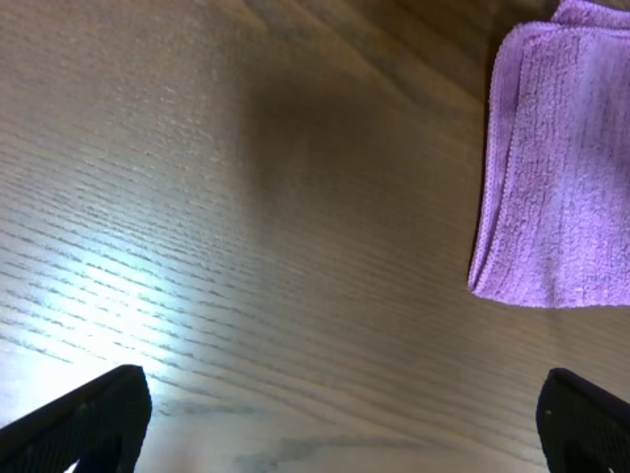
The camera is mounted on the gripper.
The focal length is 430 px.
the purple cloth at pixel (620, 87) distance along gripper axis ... 7.3in.
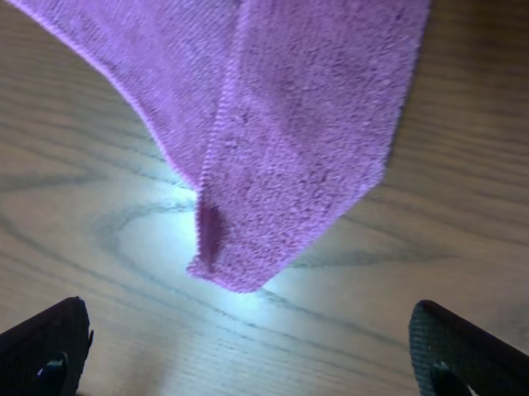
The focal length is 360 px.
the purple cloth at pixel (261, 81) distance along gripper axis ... 3.5in.
